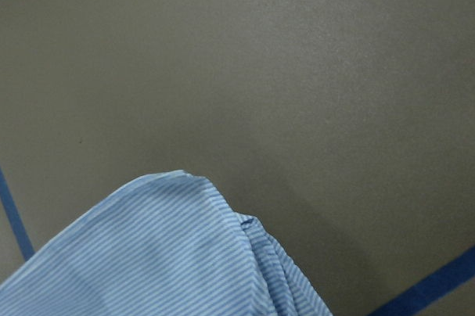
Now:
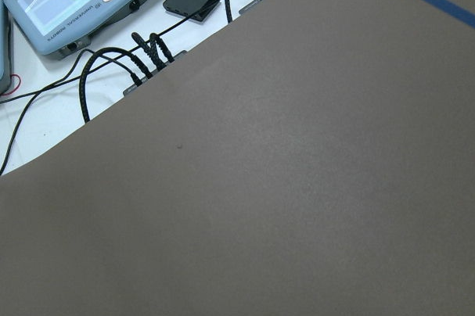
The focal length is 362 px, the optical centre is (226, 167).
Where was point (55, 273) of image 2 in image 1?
[22, 46]
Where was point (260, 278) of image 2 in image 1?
[180, 14]
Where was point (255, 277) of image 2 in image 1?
[177, 14]
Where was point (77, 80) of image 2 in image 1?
out of view
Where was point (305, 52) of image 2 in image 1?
out of view
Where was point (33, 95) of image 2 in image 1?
out of view
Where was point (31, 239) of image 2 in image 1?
[0, 25]
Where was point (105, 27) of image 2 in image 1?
out of view
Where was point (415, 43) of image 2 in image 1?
out of view
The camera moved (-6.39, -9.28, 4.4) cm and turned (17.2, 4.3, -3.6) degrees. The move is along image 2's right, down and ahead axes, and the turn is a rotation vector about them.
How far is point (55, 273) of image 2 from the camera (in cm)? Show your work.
In image 1: (22, 46)
Lens distortion: small
Corrected for the turn = (22, 46) rotated by (-17.2, -4.3, 3.6) degrees = (2, 143)
Shift in y = 143 - 273 = -130 px
Pixels from centre = 143 - 167 = -24 px
Depth = (focal length * move down - pixels from centre * move ahead) / shift = (362 * (-9.28) - (-24) * 4.4) / (-130) = (-3359.36 - (-105.6)) / (-130) = -3253.76 / (-130) = 25.0 cm
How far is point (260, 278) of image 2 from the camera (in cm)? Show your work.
In image 1: (180, 14)
Lens distortion: small
Corrected for the turn = (180, 14) rotated by (-17.2, -4.3, 3.6) degrees = (162, 127)
Shift in y = 127 - 278 = -151 px
Pixels from centre = 127 - 167 = -40 px
Depth = (focal length * move down - pixels from centre * move ahead) / shift = (362 * (-9.28) - (-40) * 4.4) / (-151) = (-3359.36 - (-176)) / (-151) = -3183.36 / (-151) = 21.1 cm
